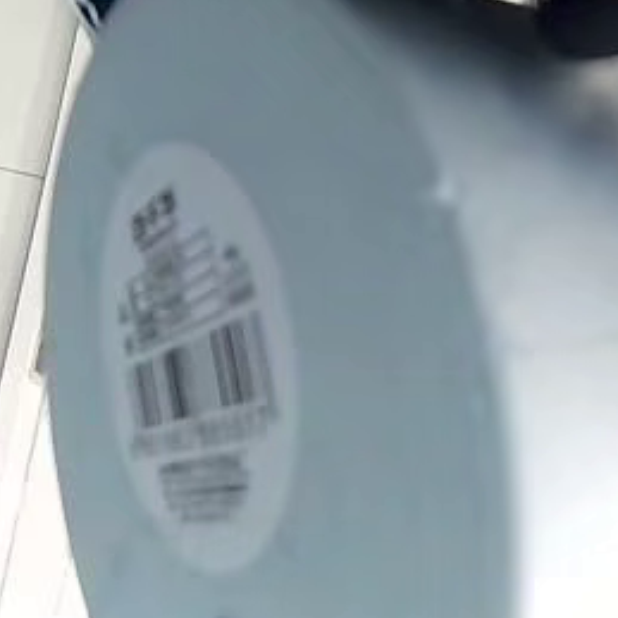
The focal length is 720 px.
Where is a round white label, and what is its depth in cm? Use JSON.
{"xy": [199, 347], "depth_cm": 7.3}
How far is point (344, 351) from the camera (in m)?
0.059
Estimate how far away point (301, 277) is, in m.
0.062
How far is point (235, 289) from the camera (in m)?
0.069
